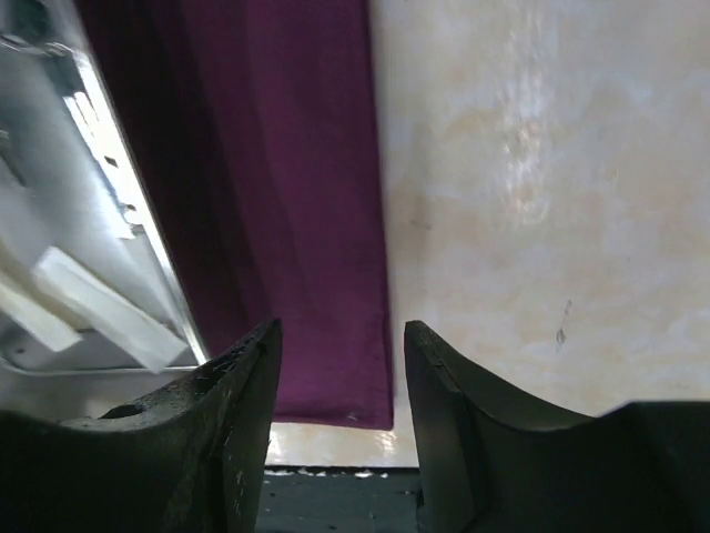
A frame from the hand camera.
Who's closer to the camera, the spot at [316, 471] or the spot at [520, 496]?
the spot at [520, 496]
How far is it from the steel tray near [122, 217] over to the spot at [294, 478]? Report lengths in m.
0.169 m
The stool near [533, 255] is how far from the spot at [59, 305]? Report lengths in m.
I can't spot any stool.
